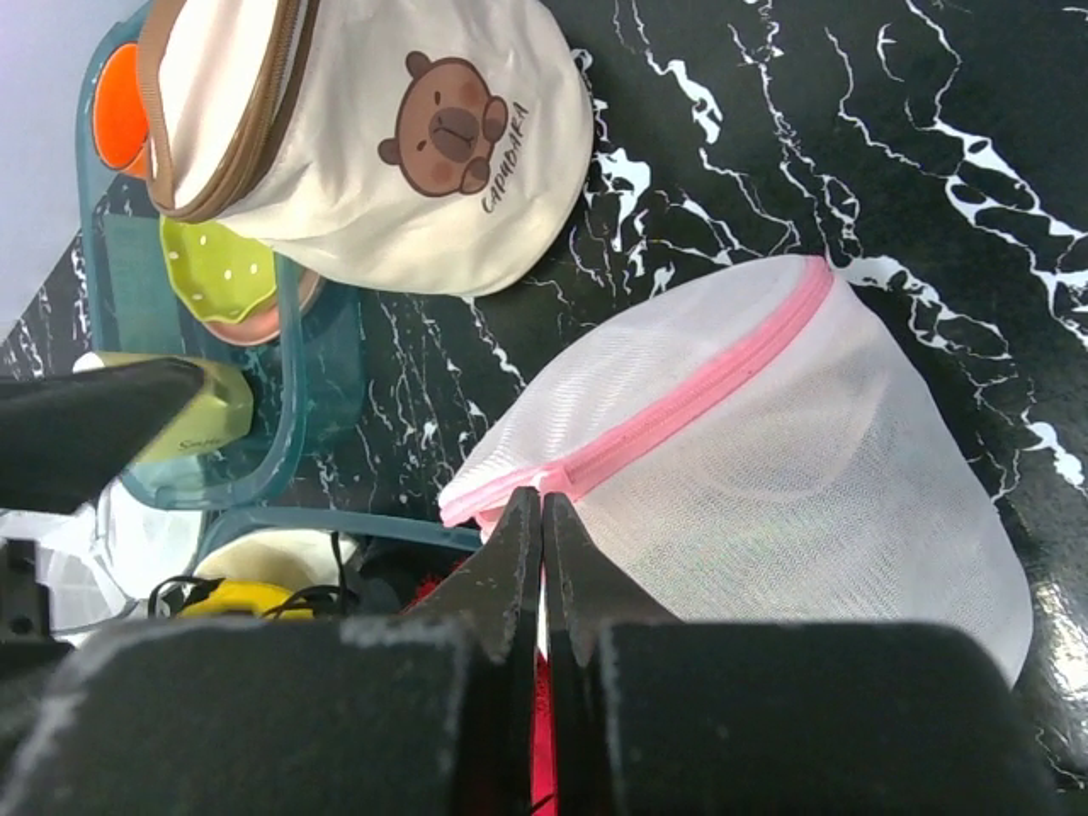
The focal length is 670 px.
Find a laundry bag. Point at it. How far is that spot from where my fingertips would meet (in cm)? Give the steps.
Where the fingertips would meet: pixel (542, 502), depth ≈ 14.9 cm
Laundry bag: pixel (398, 143), depth ≈ 30.4 cm
Forward = object depth − fingertip depth = 30.4 − 14.9 = 15.5 cm
Right of the fingertips ≈ -6.8 cm
Down from the fingertips ≈ -14.4 cm
Distance = √(forward² + right² + down²) = √(15.5² + (-6.8)² + (-14.4)²) = 22.2 cm
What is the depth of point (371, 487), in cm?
48.8
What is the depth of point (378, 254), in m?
0.350
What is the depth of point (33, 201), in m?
0.660
